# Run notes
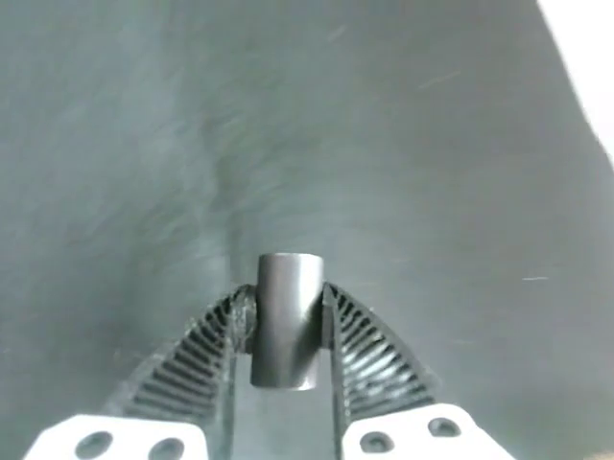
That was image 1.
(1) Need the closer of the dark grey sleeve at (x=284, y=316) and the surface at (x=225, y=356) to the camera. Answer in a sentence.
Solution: Between the dark grey sleeve at (x=284, y=316) and the surface at (x=225, y=356), the one more in the foreground is the surface at (x=225, y=356).
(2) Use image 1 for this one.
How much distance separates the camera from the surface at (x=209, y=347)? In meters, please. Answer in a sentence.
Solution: Relative to the camera, the surface at (x=209, y=347) sits at a depth of 0.101 m.
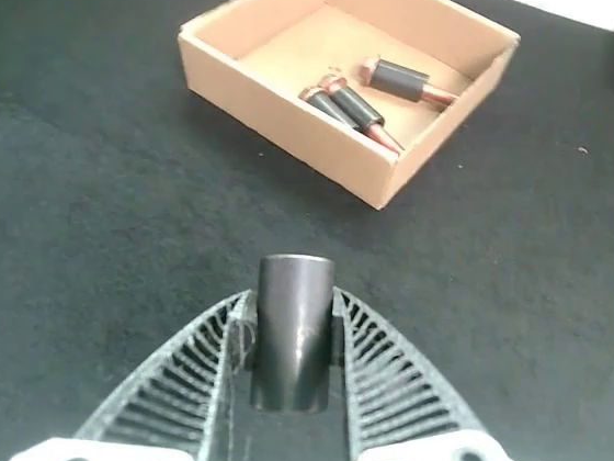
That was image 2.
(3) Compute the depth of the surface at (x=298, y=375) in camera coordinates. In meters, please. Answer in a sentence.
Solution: The picture puts the surface at (x=298, y=375) at a depth of 0.121 m.
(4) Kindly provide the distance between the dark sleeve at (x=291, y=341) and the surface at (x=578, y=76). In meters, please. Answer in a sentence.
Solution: The Euclidean distance from the dark sleeve at (x=291, y=341) to the surface at (x=578, y=76) measures 0.388 m.
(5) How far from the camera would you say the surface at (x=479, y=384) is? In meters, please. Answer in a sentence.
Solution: Measured from the camera, the surface at (x=479, y=384) is 0.236 m away.
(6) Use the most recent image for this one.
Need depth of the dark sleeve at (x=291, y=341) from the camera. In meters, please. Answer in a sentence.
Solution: The dark sleeve at (x=291, y=341) has a depth from the camera of 0.122 m.
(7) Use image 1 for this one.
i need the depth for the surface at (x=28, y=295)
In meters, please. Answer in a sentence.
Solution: The picture puts the surface at (x=28, y=295) at a depth of 0.162 m.
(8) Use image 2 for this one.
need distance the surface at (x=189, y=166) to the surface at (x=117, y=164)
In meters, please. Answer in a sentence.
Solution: Going straight from the surface at (x=189, y=166) to the surface at (x=117, y=164) covers 0.044 m.
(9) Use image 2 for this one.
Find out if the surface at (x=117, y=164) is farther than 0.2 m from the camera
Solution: yes
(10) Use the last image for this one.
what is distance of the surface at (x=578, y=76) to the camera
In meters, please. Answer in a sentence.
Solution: The range from the camera to the surface at (x=578, y=76) is 0.402 m.
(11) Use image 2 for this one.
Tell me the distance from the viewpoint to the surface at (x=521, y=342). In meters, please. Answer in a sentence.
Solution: The surface at (x=521, y=342) has a depth from the camera of 0.251 m.
